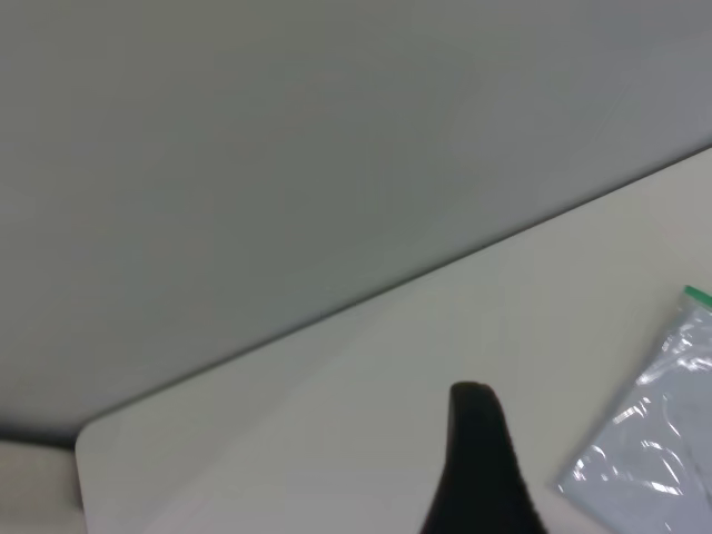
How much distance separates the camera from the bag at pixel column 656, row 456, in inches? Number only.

24.4

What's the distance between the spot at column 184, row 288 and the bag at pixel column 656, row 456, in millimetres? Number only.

448

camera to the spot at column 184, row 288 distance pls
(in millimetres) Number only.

595

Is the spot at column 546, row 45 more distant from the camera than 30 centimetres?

yes

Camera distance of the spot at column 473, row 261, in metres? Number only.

0.742

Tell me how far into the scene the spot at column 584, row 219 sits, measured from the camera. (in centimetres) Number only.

73.1

